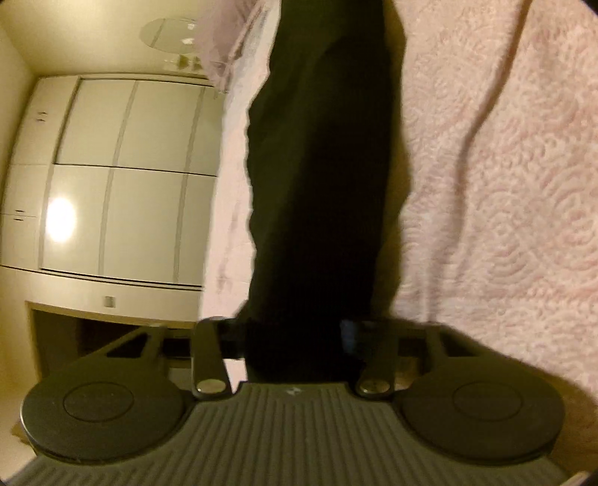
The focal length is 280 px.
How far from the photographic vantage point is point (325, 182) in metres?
0.125

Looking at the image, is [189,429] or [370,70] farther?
[370,70]

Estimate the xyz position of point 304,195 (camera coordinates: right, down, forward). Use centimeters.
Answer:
(0.3, -2.3, 12.6)

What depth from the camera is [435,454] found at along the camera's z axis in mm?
39

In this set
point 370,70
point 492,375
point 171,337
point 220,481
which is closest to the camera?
point 220,481

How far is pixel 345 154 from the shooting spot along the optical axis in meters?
0.121

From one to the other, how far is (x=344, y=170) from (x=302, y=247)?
0.131 feet

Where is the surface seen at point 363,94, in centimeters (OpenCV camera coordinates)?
(3.2, -7.4, 11.9)

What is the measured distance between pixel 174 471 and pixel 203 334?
5.6 cm

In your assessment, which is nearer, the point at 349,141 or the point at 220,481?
the point at 220,481

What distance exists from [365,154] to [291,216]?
0.146ft

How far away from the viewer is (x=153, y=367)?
0.066 m

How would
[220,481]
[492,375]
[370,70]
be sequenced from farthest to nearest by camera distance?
[370,70] → [492,375] → [220,481]

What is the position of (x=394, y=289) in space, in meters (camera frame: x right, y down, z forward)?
(0.046, 0.020, 0.128)

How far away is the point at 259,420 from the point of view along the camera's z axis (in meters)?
0.052

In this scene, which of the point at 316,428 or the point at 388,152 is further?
the point at 388,152

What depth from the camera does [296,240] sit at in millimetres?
126

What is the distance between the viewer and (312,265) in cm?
12.5

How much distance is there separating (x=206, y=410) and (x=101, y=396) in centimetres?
2.8

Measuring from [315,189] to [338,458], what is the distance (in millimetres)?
107

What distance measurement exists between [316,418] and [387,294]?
3.50 inches

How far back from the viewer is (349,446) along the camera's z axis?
0.045 m

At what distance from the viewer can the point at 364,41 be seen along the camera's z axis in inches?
4.69
